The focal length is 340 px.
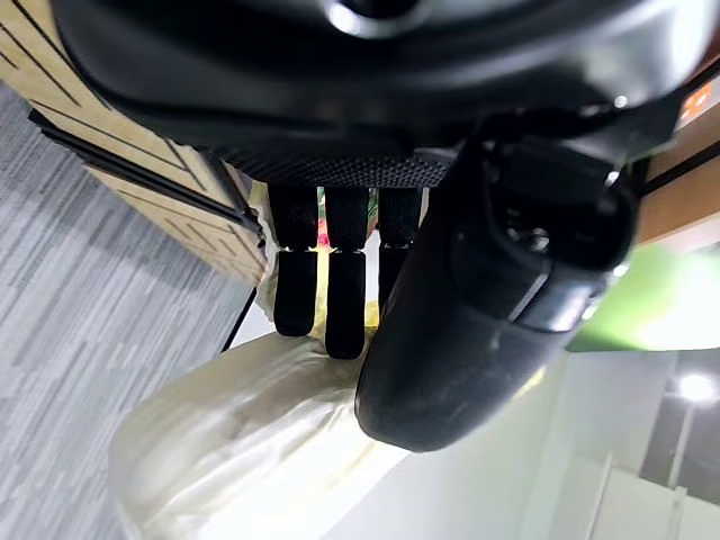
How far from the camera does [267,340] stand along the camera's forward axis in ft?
0.422

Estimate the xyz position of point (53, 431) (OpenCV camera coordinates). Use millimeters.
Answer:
(-1182, 526, 1239)

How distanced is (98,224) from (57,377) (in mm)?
555

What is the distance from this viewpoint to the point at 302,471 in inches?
4.47

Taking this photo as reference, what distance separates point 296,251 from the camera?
130mm

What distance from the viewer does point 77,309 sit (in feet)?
3.703

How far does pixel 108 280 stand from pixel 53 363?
0.312 meters

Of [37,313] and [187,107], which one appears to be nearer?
[187,107]

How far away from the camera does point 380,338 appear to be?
0.076m

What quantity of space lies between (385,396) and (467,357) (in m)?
0.028

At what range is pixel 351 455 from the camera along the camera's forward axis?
0.119 metres

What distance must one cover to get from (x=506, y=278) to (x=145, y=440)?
0.389 feet

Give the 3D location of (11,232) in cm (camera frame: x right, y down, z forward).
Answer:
(-91.9, -14.0, 84.7)

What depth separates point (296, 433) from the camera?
0.113 meters

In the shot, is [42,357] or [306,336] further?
[42,357]

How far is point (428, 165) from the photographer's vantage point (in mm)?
71
